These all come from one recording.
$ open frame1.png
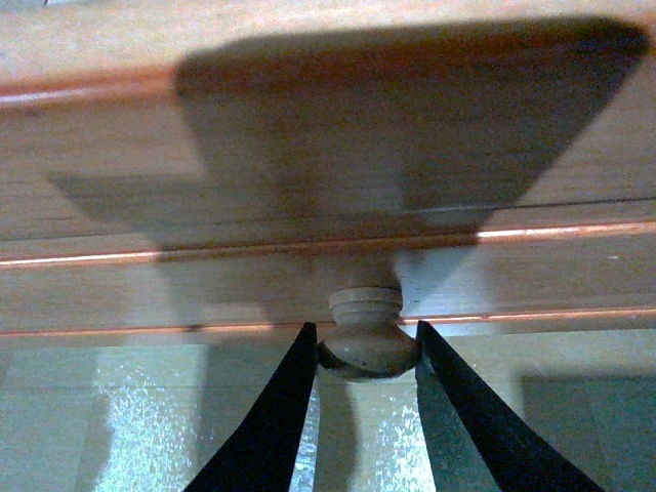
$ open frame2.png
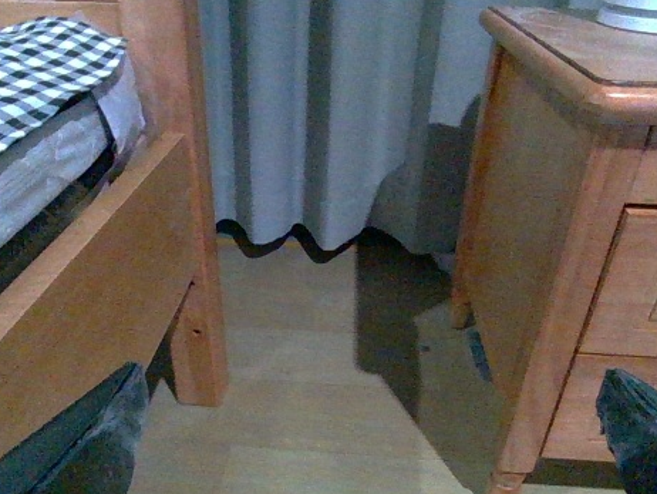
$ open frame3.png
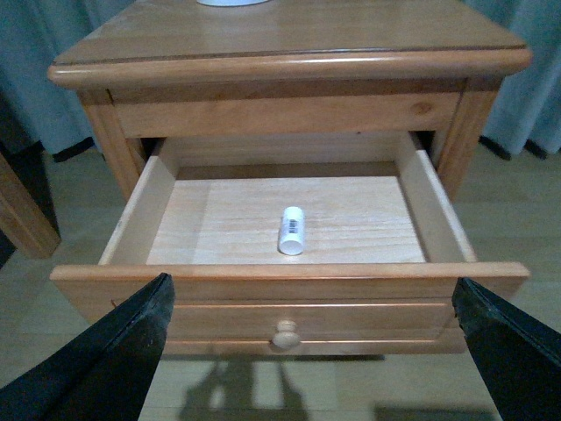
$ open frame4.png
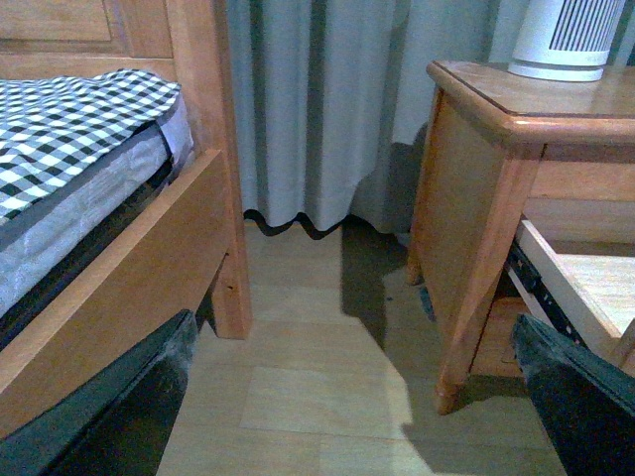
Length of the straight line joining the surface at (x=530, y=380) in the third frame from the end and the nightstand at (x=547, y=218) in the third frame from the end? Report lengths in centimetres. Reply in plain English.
That's roughly 15.1 centimetres.
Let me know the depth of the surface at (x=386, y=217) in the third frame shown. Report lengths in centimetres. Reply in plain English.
About 44.2 centimetres.
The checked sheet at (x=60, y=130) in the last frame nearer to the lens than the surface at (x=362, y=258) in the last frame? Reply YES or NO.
YES
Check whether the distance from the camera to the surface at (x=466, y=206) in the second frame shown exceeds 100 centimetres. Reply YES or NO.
NO
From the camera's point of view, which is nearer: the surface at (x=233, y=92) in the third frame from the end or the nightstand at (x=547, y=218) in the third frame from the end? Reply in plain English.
The nightstand at (x=547, y=218) in the third frame from the end is nearer the lens.
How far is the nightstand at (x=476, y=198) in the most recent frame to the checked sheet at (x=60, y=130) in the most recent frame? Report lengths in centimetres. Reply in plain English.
roughly 44.1 centimetres
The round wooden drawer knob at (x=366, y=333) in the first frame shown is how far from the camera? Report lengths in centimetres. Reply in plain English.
Estimated at 8.7 centimetres.
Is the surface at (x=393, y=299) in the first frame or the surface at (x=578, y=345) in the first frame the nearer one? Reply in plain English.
The surface at (x=393, y=299) in the first frame, I think.
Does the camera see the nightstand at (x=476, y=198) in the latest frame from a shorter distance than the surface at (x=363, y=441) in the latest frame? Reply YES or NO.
YES
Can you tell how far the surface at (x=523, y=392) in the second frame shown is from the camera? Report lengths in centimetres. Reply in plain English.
Looks like 52.8 centimetres.
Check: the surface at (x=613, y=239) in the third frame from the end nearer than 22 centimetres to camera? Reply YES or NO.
NO
